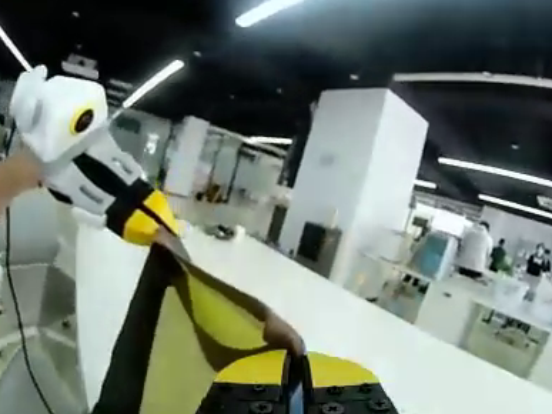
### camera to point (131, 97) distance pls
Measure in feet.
I'd estimate 19.3 feet.

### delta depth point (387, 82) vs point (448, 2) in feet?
Around 4.8 feet, I think.

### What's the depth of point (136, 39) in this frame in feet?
11.9 feet.

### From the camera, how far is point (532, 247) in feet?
Point (532, 247) sits about 13.9 feet away.

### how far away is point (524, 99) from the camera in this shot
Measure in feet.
Its depth is about 6.9 feet.

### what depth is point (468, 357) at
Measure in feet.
I'd estimate 2.8 feet.

